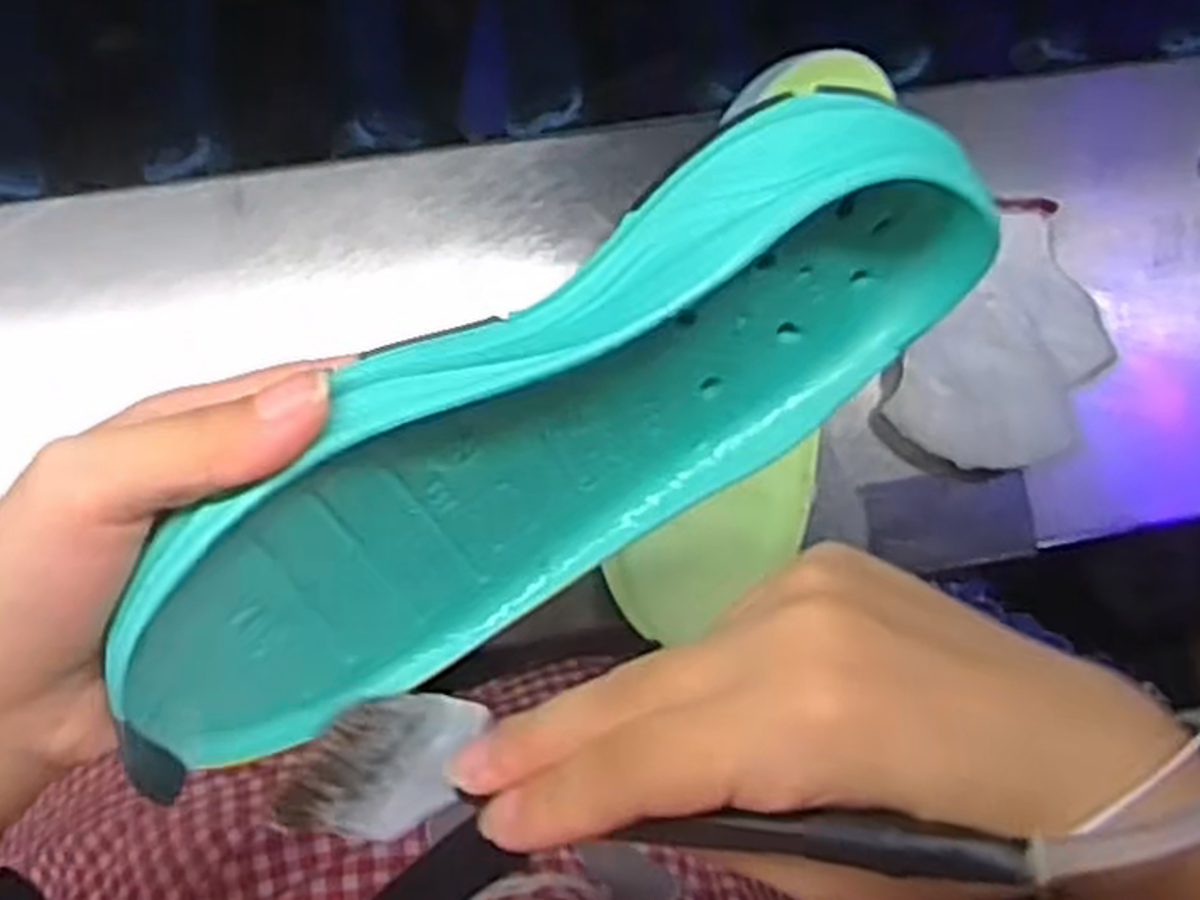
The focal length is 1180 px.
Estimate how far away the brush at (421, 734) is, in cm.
24.9
